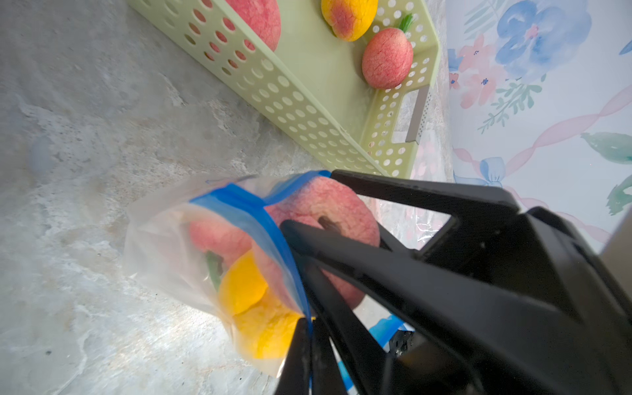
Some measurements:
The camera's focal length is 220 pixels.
the on-screen vertical direction for getting the pale green perforated basket at pixel [308, 99] to the fuzzy round pink peach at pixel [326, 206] is down
toward the pale green perforated basket at pixel [308, 99], the camera-relative depth direction for the fuzzy round pink peach: farther
the fuzzy round pink peach is the destination; in depth from the camera, the pink fruit at pixel [387, 58] goes closer
In image terms, the vertical direction the fuzzy round pink peach must move to reach the yellow fruit at pixel [350, 15] is up.
toward the pale green perforated basket at pixel [308, 99], the camera-relative depth direction for the yellow fruit at pixel [350, 15]: closer
Sliding the fuzzy round pink peach over to the pink fruit at pixel [387, 58] would move it in the image in this vertical direction: up.
